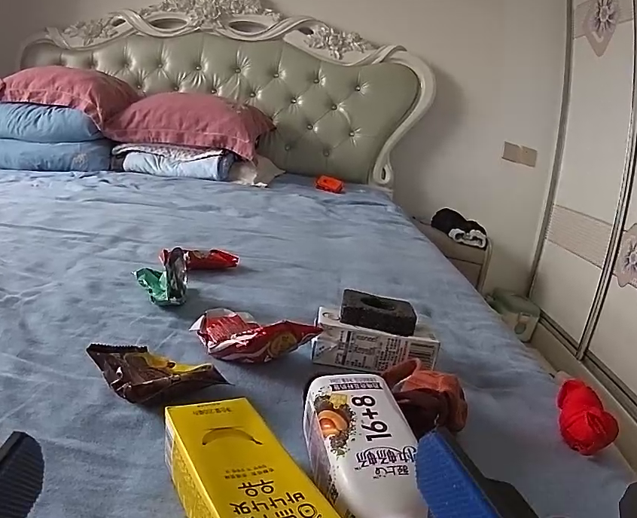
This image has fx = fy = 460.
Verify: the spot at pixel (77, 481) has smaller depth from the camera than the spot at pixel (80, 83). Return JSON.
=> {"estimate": true}
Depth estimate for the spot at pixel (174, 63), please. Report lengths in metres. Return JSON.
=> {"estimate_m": 2.03}
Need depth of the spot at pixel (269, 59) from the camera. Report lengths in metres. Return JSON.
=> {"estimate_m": 2.03}
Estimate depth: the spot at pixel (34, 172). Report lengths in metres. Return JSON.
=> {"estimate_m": 1.54}
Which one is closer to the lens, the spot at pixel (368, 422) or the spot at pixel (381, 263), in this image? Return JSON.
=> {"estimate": "spot at pixel (368, 422)"}
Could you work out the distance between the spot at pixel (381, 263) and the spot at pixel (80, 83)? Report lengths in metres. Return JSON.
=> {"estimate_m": 1.50}
